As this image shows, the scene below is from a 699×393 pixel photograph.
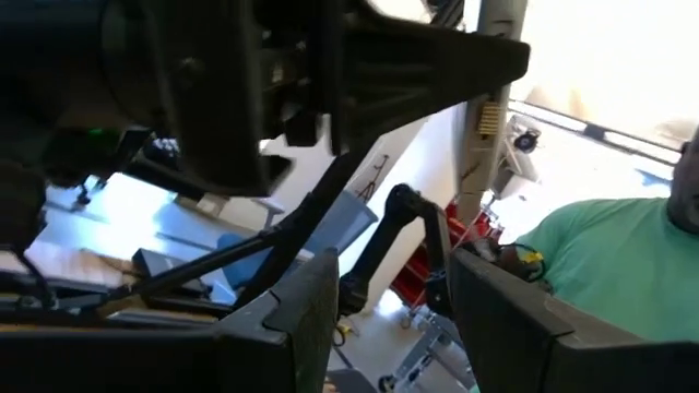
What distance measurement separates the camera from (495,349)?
0.07 metres

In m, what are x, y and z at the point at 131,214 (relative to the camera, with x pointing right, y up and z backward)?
(-1.537, -0.103, -2.437)

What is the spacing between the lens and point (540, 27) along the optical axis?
9.495ft

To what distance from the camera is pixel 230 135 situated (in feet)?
0.26

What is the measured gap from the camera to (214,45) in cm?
7.1

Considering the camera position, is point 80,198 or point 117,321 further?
point 80,198

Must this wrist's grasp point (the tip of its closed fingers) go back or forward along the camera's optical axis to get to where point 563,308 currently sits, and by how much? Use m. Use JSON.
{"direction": "back", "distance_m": 0.046}

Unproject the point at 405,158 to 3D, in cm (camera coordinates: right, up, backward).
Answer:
(52.2, 40.4, -349.3)

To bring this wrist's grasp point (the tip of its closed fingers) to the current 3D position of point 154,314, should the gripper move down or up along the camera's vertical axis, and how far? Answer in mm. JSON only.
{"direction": "down", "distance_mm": 155}

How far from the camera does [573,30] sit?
290.6 centimetres

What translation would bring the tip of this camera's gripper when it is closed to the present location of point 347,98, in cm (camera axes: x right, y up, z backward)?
(-1.2, 5.3, -0.8)

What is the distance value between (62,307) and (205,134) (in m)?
0.50

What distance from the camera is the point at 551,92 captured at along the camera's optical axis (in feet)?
11.38

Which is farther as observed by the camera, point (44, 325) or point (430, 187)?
point (430, 187)

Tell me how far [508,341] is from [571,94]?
13.512 feet

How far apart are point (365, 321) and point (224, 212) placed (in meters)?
1.70

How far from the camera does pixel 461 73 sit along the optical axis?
0.409 feet

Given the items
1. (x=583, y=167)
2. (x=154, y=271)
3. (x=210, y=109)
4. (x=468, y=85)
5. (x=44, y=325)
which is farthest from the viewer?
(x=583, y=167)

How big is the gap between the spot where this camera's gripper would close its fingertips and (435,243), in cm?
66.8

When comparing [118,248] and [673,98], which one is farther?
[673,98]

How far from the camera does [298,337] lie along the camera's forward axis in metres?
0.06

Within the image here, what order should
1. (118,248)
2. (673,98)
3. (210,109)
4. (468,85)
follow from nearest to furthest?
1. (210,109)
2. (468,85)
3. (118,248)
4. (673,98)

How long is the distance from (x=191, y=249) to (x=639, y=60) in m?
3.68

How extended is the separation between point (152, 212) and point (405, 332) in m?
2.73

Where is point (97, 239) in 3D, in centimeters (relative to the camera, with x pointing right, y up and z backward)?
(-141.0, -22.0, -193.3)

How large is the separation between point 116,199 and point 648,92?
4.24 metres

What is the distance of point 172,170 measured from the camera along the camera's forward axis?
2.679 ft
